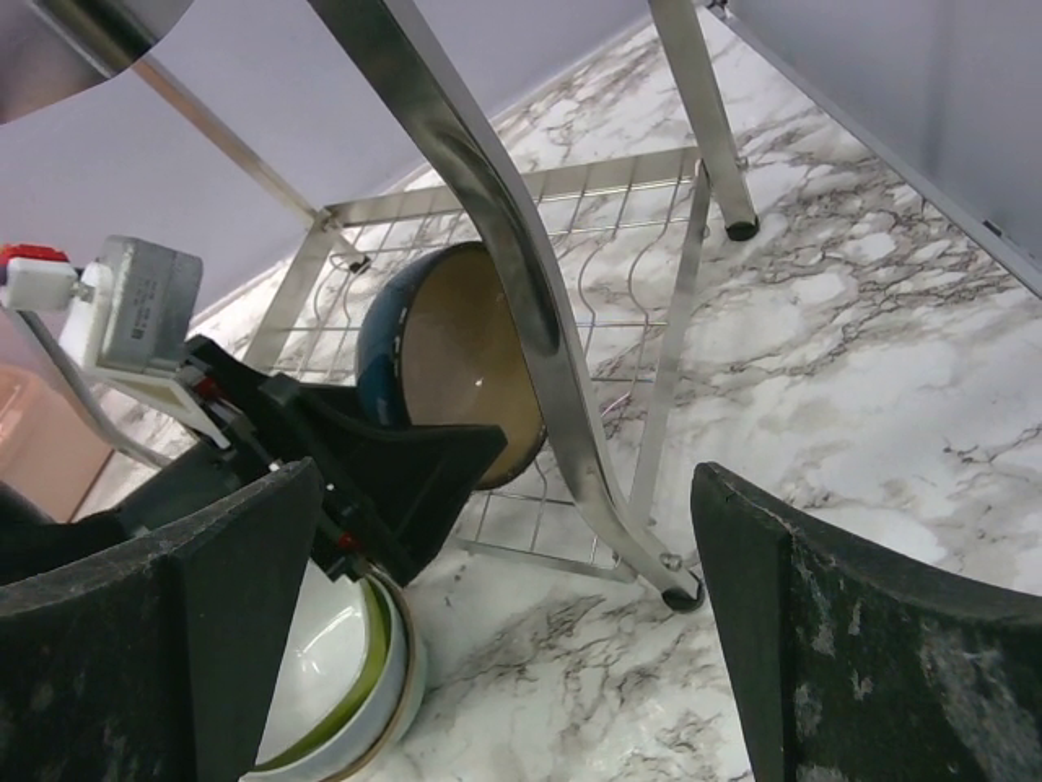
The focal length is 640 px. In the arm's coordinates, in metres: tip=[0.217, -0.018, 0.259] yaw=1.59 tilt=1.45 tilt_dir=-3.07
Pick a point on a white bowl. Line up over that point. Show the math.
White bowl: pixel (328, 644)
Where the gripper would land: (727, 658)
Offset right in the image: about -0.221 m
Offset up in the image: about 0.019 m
Image right, in the arm's axes = (cos(yaw), sin(yaw)) = (cos(1.59), sin(1.59)) = (-0.019, 1.000)
Image up, in the arm's axes = (-sin(yaw), cos(yaw)) = (-1.000, -0.019)
Move = offset right * image right + offset up * image up = -0.221 * (-0.019, 1.000) + 0.019 * (-1.000, -0.019) = (-0.015, -0.221) m
Target = tip + move = (0.217, -0.018) + (-0.015, -0.221) = (0.202, -0.239) m
Distance to move = sqrt((-0.015)^2 + (-0.221)^2) = 0.222 m
Lined up before moving (within 0.02 m)? 0.222 >= 0.02, so no
